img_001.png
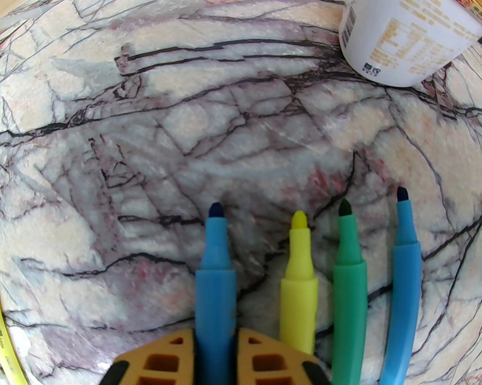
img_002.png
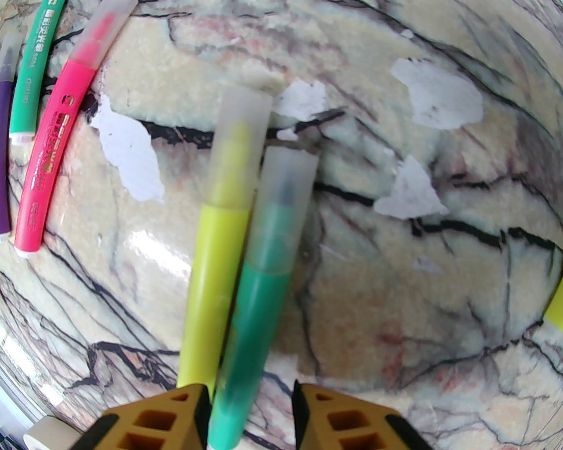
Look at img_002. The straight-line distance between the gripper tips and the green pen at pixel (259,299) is three centimetres.
